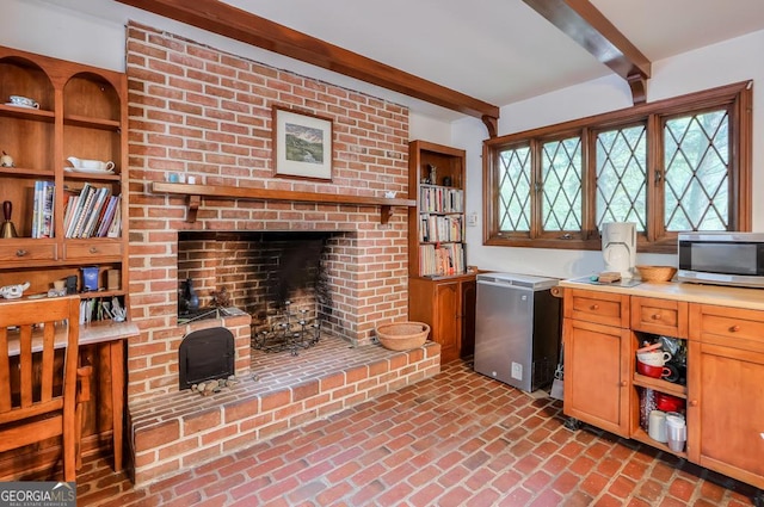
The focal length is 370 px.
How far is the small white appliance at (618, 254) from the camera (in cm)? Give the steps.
Edges: (622, 222), (622, 280)
True span: about 36.5 cm
Span in the image = 280 - 222 = 58 px
Distance = focal length * true span / span in the image = 370 * 36.5 / 58 = 232.8 cm
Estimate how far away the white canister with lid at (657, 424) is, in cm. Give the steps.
Edges: (658, 410), (657, 442)
True span: about 16.7 cm
Span in the image = sqrt((658 - 657)^2 + (442 - 410)^2) = 32 px
Distance = focal length * true span / span in the image = 370 * 16.7 / 32 = 193.1 cm
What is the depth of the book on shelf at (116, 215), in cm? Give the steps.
Edges: (120, 194), (110, 237)
True span: about 23.6 cm
Span in the image = sqrt((120 - 110)^2 + (237 - 194)^2) = 44 px
Distance = focal length * true span / span in the image = 370 * 23.6 / 44 = 198.5 cm
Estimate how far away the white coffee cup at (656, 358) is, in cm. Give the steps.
Edges: (637, 360), (671, 357)
True span: about 18.3 cm
Span in the image = sqrt((671 - 637)^2 + (360 - 357)^2) = 34 px
Distance = focal length * true span / span in the image = 370 * 18.3 / 34 = 199.1 cm
